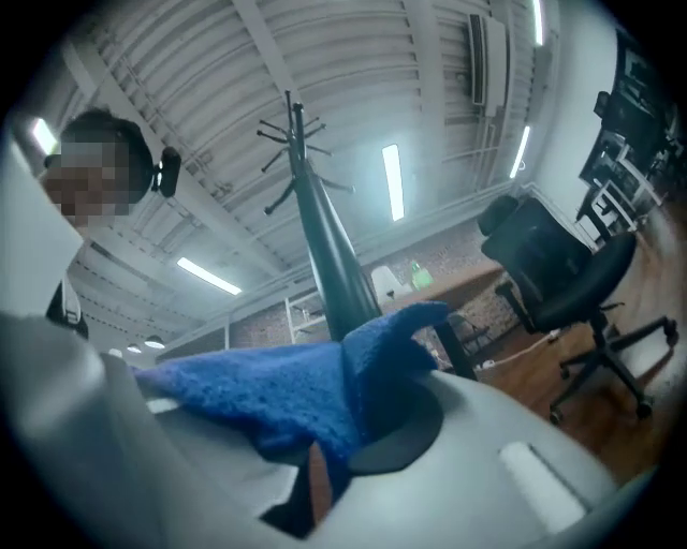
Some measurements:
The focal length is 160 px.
(1) Which is farther from the spot the photo was taken from, the spot at pixel <429, 199> or the spot at pixel <267, 298>?
Solution: The spot at pixel <267, 298>.
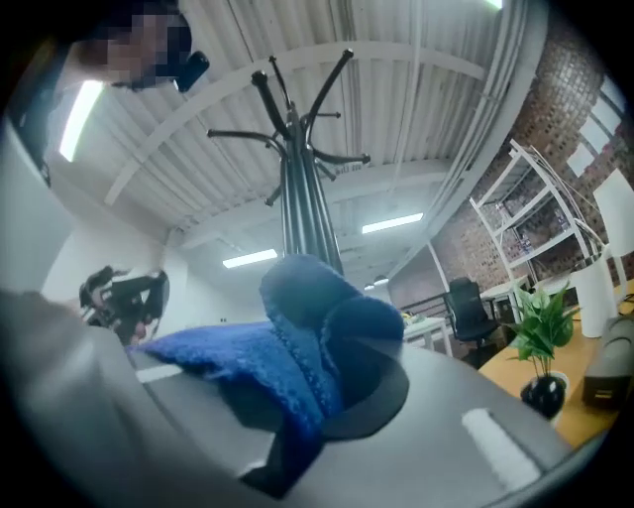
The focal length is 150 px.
(2) Which is farther from the spot the photo was taken from, the spot at pixel <183, 256> or the spot at pixel <249, 314>?
Solution: The spot at pixel <249, 314>.
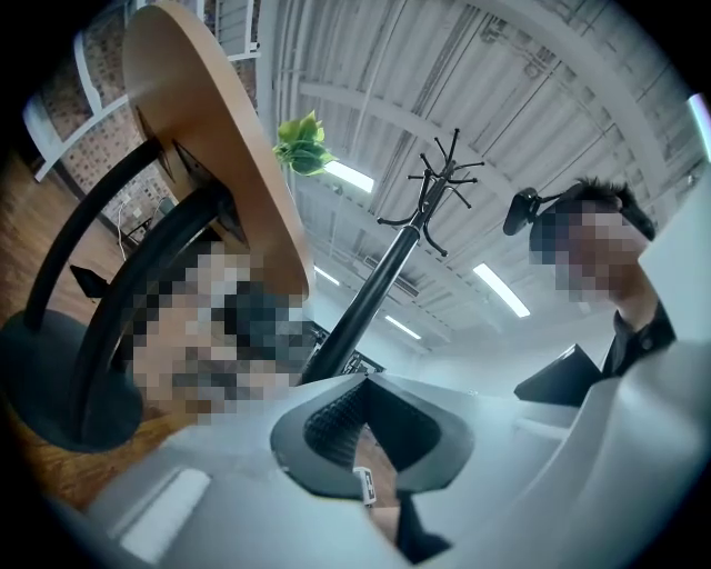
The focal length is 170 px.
(3) Which is farther from the spot the photo was taken from, the spot at pixel <447, 266> or the spot at pixel <514, 295>?
Solution: The spot at pixel <447, 266>.
